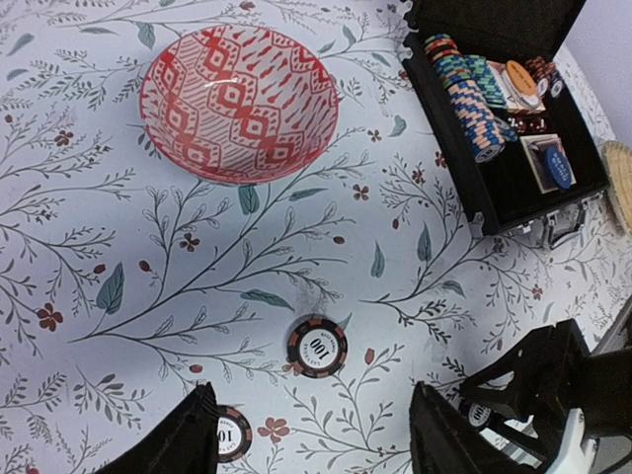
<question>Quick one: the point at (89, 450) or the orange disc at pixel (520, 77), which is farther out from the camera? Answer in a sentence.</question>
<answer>The orange disc at pixel (520, 77), it's more distant.</answer>
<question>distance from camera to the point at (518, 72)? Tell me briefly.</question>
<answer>Somewhere near 31.0 cm.</answer>
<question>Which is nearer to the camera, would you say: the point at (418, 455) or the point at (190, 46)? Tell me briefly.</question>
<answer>the point at (418, 455)</answer>
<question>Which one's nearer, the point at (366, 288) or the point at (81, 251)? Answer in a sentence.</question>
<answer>I'd say the point at (81, 251).</answer>
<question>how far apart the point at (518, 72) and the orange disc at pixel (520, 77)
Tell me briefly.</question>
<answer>Just about 0.7 cm.</answer>
